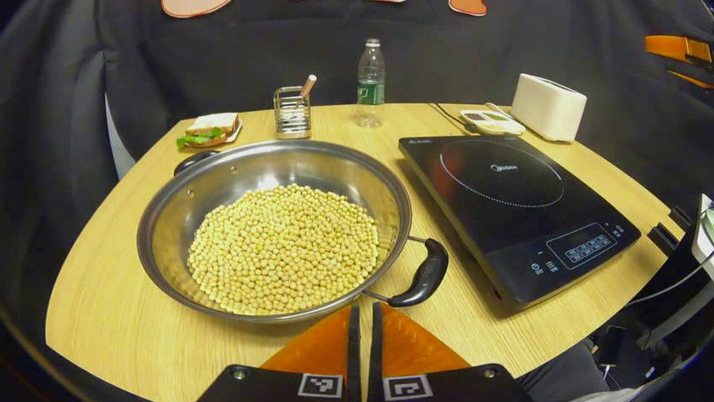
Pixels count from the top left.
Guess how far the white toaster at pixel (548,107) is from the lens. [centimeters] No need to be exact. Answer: 53 cm
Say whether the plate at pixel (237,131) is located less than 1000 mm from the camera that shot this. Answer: yep
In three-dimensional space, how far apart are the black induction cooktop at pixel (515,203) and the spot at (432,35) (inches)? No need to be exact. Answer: 29 in
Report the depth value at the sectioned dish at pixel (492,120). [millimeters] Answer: 624 mm
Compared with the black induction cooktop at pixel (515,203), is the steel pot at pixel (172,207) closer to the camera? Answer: yep
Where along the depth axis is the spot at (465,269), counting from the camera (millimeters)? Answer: 279 mm
